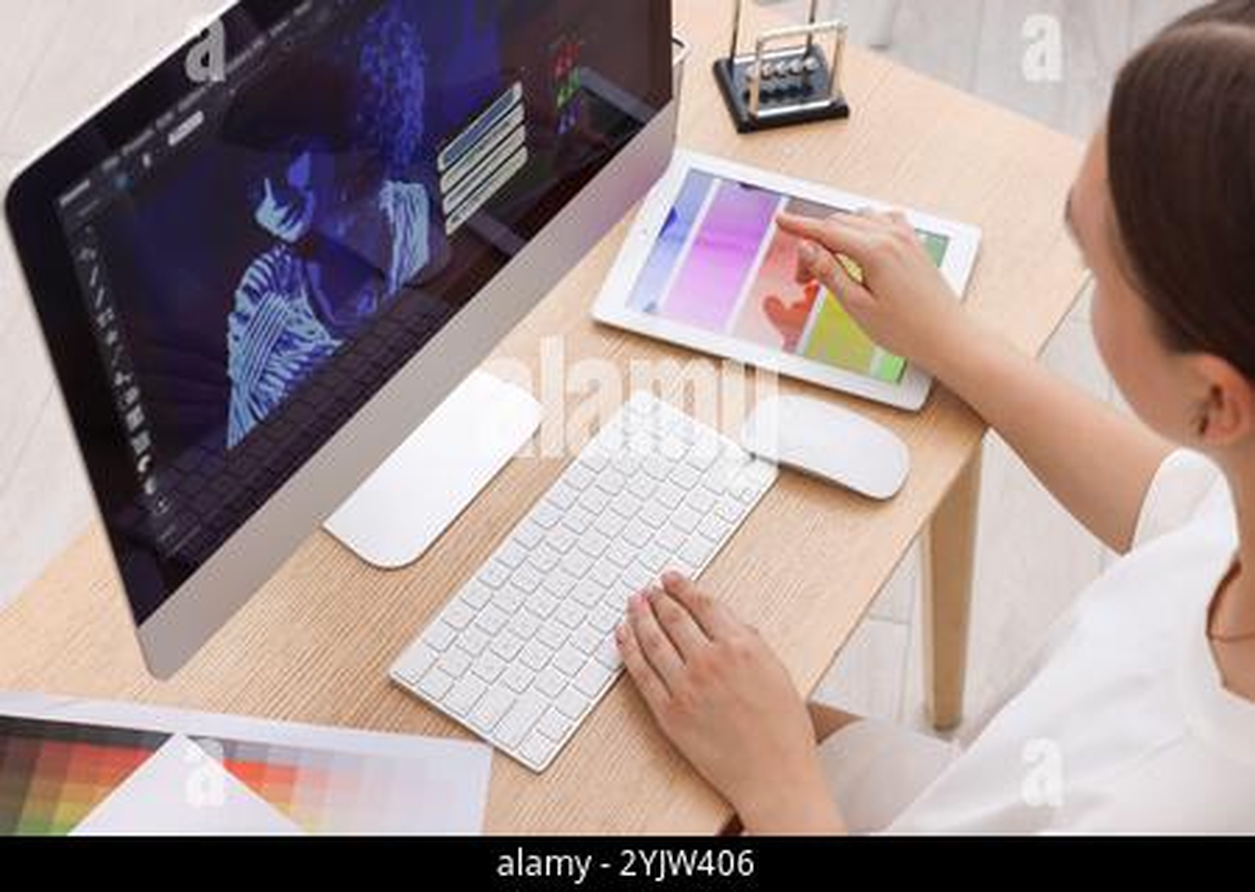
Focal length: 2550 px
Would the white mouse at (829, 444) make it through a 0.02 m-wide passage?
No.

When you look at this picture and think about how far things are from the camera, which would you say is nearer, the wooden desk leg at (949, 595) or the white mouse at (829, 444)?
The white mouse.

Find the bigger object: the tablet at (754, 285) or the white mouse at (829, 444).
The tablet.

